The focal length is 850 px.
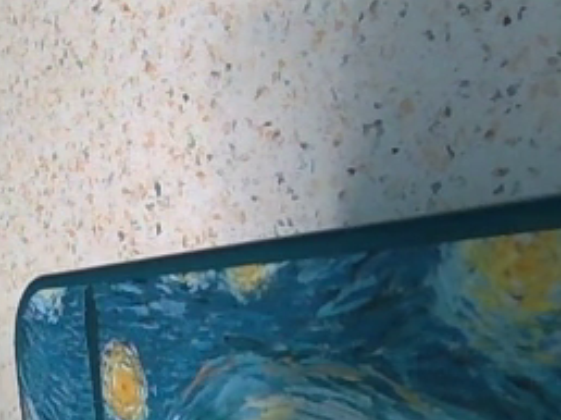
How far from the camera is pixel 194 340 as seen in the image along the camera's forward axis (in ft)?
0.361

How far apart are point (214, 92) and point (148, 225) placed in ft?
0.163

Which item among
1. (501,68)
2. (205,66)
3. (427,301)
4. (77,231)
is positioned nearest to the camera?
(427,301)

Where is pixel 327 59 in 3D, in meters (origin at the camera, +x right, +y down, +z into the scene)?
(0.010, -0.033, 0.194)

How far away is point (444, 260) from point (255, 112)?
0.134 m

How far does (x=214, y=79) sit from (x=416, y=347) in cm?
15.2

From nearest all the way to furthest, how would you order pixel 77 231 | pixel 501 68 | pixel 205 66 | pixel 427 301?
pixel 427 301 < pixel 501 68 < pixel 205 66 < pixel 77 231

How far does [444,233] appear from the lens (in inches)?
3.36

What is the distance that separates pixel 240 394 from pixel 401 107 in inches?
3.59

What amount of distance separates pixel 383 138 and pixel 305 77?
2.8 cm

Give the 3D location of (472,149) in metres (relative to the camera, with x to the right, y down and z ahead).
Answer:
(0.036, -0.011, 0.165)

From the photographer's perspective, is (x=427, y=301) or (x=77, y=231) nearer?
(x=427, y=301)

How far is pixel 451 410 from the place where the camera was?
8.2cm

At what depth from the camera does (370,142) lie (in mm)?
185

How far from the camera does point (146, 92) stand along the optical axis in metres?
0.251

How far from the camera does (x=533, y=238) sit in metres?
0.078

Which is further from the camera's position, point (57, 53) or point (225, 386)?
point (57, 53)

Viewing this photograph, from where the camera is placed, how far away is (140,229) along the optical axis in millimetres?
258

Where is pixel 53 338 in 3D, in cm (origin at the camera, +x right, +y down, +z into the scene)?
(-3.7, 2.1, 13.6)

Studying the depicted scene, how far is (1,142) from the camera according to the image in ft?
1.104

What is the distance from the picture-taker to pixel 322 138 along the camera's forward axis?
196 millimetres
